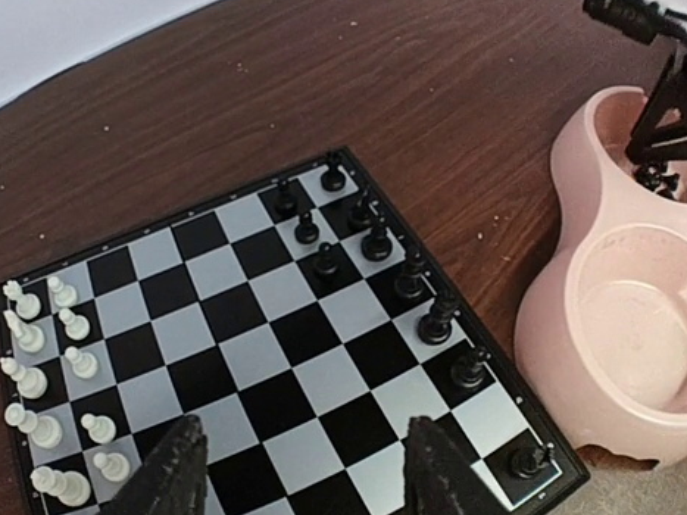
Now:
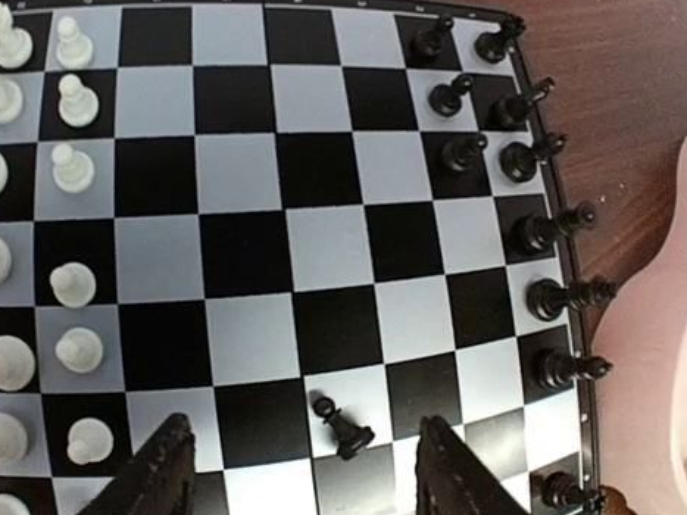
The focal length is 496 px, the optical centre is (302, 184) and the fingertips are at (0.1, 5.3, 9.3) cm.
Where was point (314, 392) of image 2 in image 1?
[273, 450]
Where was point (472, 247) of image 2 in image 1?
[359, 318]
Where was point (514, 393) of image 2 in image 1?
[436, 404]
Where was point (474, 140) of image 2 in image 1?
[329, 249]
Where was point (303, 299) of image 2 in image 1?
[246, 393]
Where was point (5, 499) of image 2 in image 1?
out of view
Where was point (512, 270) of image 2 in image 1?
[399, 320]
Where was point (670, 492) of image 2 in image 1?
[633, 423]
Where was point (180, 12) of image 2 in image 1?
[122, 251]
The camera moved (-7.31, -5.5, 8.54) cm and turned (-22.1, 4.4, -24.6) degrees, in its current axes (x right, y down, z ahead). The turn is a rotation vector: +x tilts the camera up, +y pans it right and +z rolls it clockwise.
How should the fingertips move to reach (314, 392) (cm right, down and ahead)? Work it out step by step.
Match in image 1: (273, 450)
Lens distortion: too large to triangulate
Depth ≈ 17.1 cm
Right of the camera ≈ 0.4 cm
Down from the camera ≈ 7.6 cm
Offset = (right, down, depth) − fingertips = (0.4, 7.6, 17.1) − (0.1, 5.3, 9.3) = (0.3, 2.3, 7.8) cm
Between the fingers? no
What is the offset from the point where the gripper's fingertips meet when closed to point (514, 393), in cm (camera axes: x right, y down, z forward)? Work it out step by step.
Match in image 1: (436, 404)
Lens distortion: too large to triangulate
Depth ≈ 18.6 cm
Right of the camera ≈ 9.0 cm
Down from the camera ≈ 8.9 cm
Offset = (right, down, depth) − fingertips = (9.0, 8.9, 18.6) − (0.1, 5.3, 9.3) = (8.9, 3.6, 9.3) cm
Between the fingers? no
